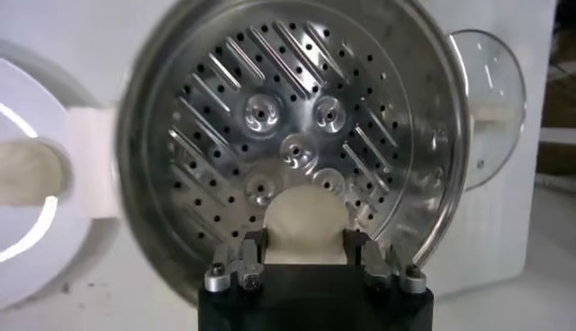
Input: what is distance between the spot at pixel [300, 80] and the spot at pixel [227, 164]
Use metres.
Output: 0.11 metres
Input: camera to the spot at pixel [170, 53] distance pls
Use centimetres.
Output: 24 centimetres
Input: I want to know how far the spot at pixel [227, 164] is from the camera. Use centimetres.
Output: 28 centimetres
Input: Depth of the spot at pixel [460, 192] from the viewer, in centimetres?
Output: 28 centimetres
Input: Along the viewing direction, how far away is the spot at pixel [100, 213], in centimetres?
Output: 21 centimetres
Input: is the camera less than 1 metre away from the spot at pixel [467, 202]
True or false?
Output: true
